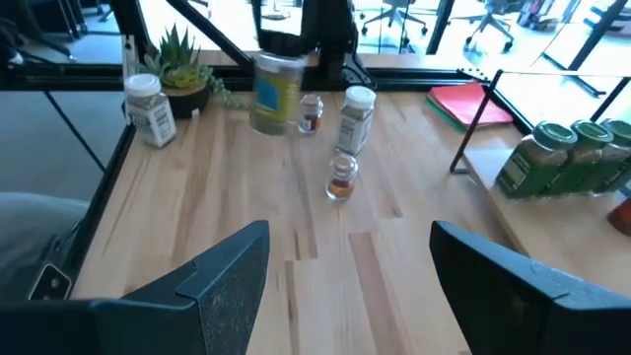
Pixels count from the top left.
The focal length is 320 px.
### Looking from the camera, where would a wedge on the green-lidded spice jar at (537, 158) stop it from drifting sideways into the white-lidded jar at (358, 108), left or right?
left

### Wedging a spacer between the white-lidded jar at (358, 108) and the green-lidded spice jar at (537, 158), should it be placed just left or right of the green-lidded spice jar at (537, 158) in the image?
left

